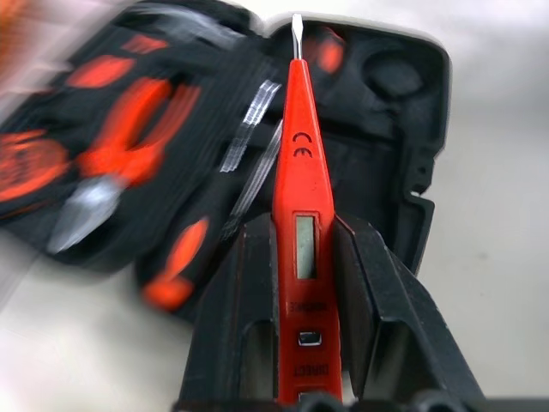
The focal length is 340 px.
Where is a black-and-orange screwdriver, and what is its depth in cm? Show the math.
Position in the image: (304, 215)
Endpoints: (272, 210), (333, 208)
Span in pixels = √((333 - 272)² + (210 - 208)²) = 61 px
Actual span ≈ 1.6 cm
Distance from the camera = focal length · actual span / span in pixels = 340 · 1.6 / 61 = 8.9 cm
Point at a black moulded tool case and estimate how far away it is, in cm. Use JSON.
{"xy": [382, 105], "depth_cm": 22.5}
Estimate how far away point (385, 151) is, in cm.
20.8
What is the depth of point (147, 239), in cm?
17.7
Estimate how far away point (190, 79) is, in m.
0.237
